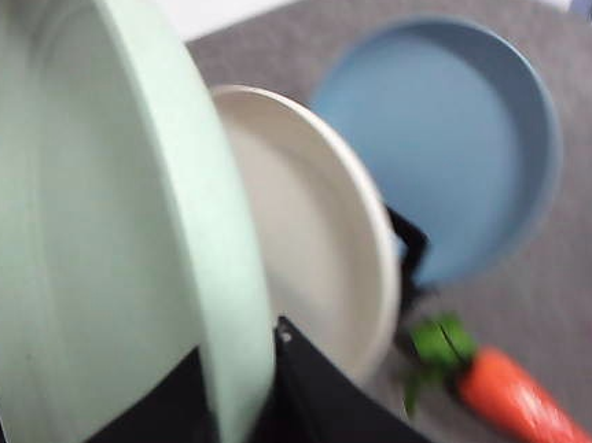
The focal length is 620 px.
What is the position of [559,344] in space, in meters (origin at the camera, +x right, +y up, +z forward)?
(0.202, -0.095, 0.497)

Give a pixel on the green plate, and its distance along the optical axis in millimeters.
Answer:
[81,213], 201 millimeters

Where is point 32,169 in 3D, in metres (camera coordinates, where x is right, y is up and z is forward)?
(-0.096, 0.019, 0.221)

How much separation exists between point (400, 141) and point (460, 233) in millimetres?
87

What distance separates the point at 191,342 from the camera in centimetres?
15.5

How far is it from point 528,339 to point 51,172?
0.404 m

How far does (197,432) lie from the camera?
3.41 inches

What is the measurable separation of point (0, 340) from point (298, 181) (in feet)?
0.648

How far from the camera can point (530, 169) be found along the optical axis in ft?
1.490

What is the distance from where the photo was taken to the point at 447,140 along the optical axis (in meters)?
0.494

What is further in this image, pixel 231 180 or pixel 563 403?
pixel 563 403

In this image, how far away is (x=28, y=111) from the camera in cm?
21.0

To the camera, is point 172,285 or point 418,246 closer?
point 172,285

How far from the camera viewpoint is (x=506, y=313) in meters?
0.514

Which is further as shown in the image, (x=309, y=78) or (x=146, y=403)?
(x=309, y=78)

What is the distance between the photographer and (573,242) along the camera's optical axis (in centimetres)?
57.7

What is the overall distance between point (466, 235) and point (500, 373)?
10.7 centimetres

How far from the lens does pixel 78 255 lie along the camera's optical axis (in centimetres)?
21.0
